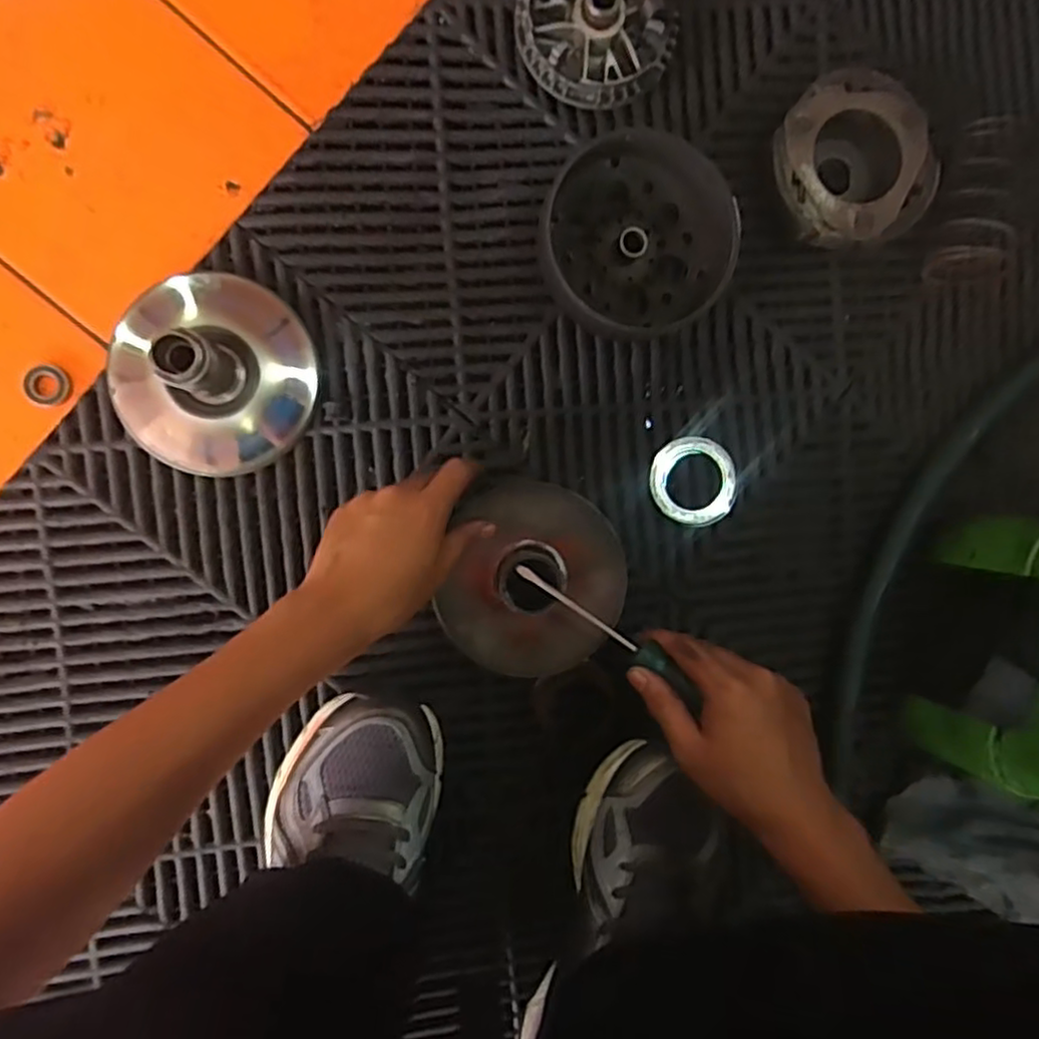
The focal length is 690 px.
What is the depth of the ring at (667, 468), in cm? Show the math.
Endpoints: (692, 435), (692, 528)
Physical size ≈ 7.0 cm
Size in pixels = 528 - 435 = 93 px
Depth = focal length · physical size / size in pixels = 690 · 7.0 / 93 = 51.9 cm
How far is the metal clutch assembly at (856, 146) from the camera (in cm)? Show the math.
Endpoints: (853, 67), (853, 246)
Physical size ≈ 12.9 cm
Size in pixels = 246 - 67 = 179 px
Depth = focal length · physical size / size in pixels = 690 · 12.9 / 179 = 49.7 cm
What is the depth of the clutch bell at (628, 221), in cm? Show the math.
Endpoints: (640, 129), (640, 338)
Physical size ≈ 14.6 cm
Size in pixels = 338 - 129 = 209 px
Depth = focal length · physical size / size in pixels = 690 · 14.6 / 209 = 48.2 cm
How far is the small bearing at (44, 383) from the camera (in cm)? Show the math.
Endpoints: (22, 386), (72, 386)
Physical size ≈ 3.4 cm
Size in pixels = 72 - 22 = 50 px
Depth = focal length · physical size / size in pixels = 690 · 3.4 / 50 = 46.9 cm
